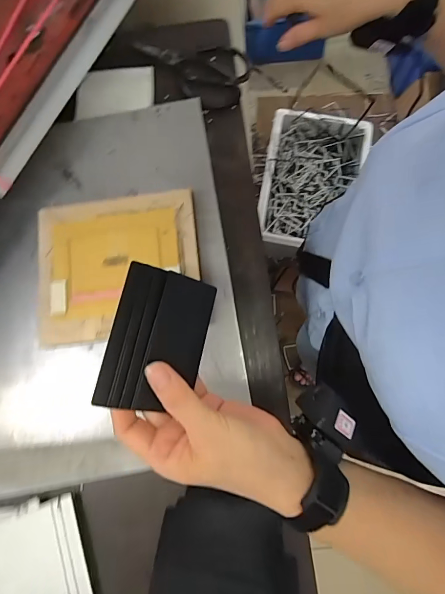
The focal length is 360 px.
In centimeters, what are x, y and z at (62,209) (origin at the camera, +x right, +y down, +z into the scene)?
(-18.3, -10.3, 41.8)

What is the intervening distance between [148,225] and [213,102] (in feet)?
0.700

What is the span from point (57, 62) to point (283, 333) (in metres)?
1.070

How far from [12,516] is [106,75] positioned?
54.9 centimetres

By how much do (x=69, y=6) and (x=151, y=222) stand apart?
25.3 cm

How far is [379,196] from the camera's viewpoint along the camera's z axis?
0.274 m

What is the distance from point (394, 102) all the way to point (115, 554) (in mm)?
1644

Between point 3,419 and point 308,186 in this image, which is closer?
point 3,419

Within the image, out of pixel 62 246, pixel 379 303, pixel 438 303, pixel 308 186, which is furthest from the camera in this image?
pixel 308 186

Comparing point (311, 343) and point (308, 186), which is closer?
point (311, 343)

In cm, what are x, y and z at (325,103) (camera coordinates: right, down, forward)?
(44.2, -83.2, 143.7)

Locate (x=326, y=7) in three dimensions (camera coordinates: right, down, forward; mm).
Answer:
(108, -303, 340)

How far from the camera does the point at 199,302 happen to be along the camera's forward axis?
0.965ft

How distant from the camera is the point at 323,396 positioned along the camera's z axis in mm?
286

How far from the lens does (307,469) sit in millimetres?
272

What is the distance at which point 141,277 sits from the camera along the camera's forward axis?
0.871 ft

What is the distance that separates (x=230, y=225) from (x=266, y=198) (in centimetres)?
82.6

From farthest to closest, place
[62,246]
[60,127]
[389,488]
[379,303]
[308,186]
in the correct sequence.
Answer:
1. [308,186]
2. [60,127]
3. [62,246]
4. [389,488]
5. [379,303]

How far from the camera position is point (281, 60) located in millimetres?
1646

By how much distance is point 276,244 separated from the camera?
113.6 cm

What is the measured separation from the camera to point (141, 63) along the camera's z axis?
0.477 metres

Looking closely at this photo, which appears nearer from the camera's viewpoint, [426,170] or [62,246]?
[426,170]

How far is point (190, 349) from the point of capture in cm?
29.4
